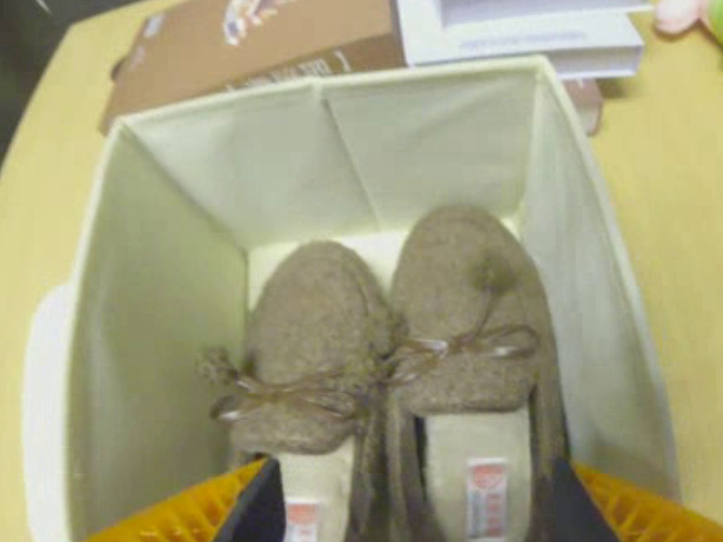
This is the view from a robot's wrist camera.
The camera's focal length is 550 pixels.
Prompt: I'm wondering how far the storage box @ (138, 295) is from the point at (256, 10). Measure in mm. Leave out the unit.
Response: 325

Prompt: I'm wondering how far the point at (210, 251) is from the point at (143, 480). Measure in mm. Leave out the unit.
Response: 157

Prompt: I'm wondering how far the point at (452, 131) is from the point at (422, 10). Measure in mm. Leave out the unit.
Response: 181

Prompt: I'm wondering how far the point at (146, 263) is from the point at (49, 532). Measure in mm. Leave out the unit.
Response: 291

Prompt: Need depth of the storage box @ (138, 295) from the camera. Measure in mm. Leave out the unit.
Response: 240

